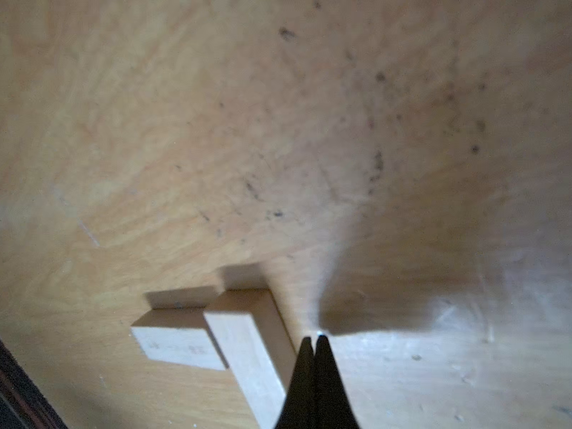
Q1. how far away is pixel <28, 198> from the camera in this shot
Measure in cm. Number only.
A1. 19.1

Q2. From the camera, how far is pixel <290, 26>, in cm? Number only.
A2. 6.3

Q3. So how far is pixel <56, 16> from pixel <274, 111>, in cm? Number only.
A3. 10.6

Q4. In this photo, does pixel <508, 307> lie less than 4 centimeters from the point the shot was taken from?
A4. Nope.

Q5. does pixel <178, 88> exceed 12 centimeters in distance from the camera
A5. Nope.

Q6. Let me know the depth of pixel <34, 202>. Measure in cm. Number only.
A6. 18.9

